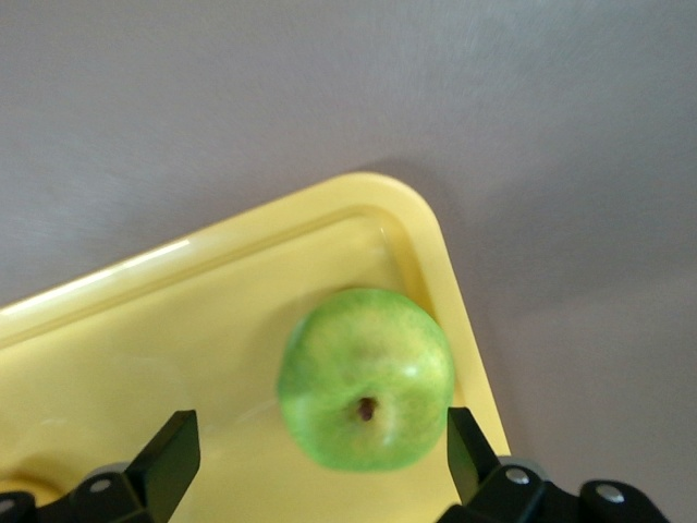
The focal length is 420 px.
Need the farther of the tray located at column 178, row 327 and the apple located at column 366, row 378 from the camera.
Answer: the tray
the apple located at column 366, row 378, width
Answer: about 7.6 centimetres
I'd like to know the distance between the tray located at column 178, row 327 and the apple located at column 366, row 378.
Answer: about 10.8 centimetres
